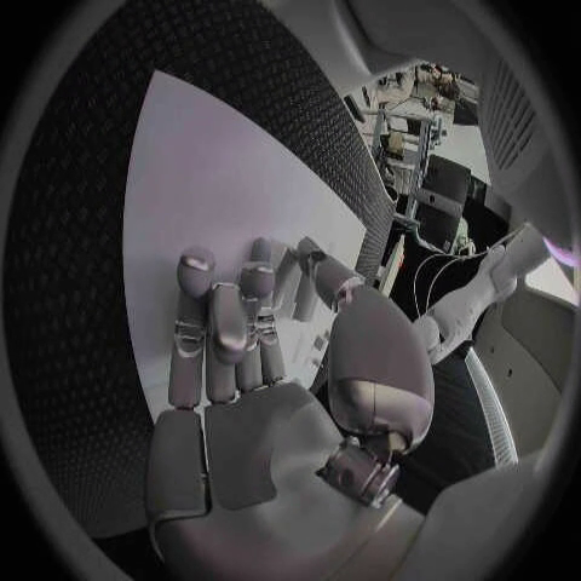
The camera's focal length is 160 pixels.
please estimate depth for the spot at pixel x=318, y=113
12.7 centimetres
Nearer to camera: the spot at pixel x=333, y=155, or the spot at pixel x=180, y=177?
The spot at pixel x=180, y=177
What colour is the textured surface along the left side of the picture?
Black or dark grey
How far back from the lens is the spot at pixel x=154, y=216?
7.1 centimetres
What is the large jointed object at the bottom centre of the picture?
A robot hand
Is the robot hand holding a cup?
No
What distance is the white task board at x=206, y=182 from the camera at?
8.7 centimetres
